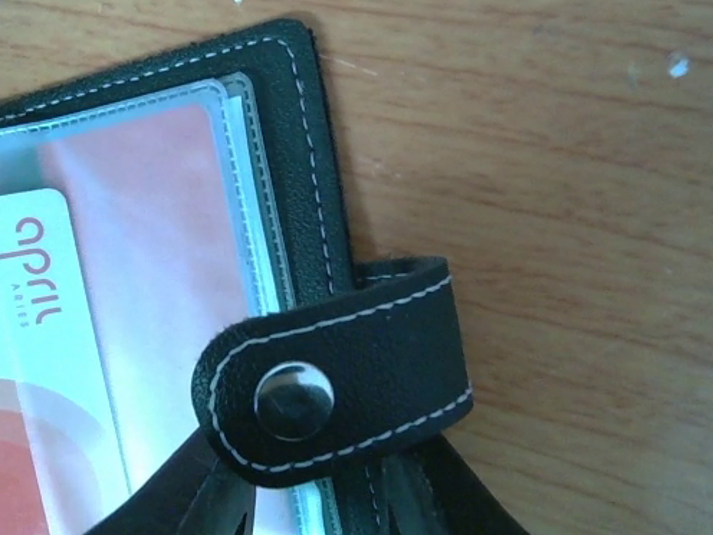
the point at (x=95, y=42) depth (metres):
0.098
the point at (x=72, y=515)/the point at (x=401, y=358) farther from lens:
point at (x=72, y=515)
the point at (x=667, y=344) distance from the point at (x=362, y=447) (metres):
0.049
